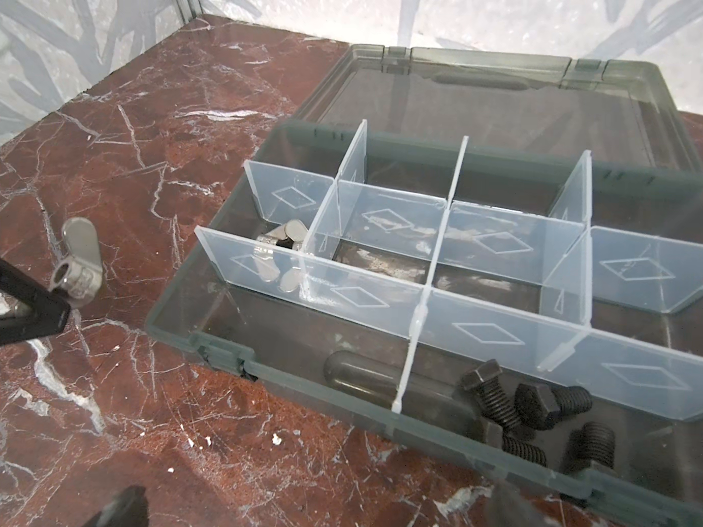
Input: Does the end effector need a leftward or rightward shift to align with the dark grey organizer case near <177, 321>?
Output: left
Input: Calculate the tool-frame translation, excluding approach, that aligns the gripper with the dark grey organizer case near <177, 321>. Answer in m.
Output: left by 0.086 meters, then down by 0.021 meters
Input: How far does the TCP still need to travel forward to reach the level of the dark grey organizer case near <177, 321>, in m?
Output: roughly 0.134 meters
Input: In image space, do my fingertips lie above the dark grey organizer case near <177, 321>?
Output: no
